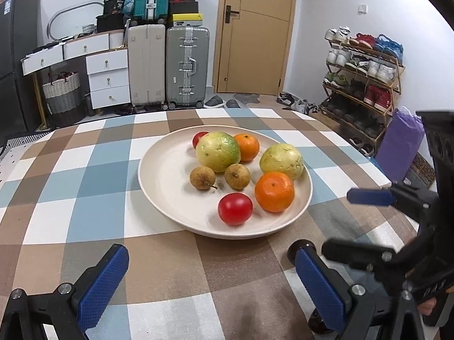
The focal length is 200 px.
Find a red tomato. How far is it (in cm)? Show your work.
Position in the image: (234, 208)
Endpoints: (218, 209), (252, 209)
Size in the image = 252 - 218 = 34 px
True size ≈ 3.1 cm
Depth = focal length × true size / size in the image = 200 × 3.1 / 34 = 18.2 cm
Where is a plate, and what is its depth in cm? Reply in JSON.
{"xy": [167, 163], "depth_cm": 24.7}
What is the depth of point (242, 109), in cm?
44.6
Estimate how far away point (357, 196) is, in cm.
18.1
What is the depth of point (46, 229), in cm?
15.9
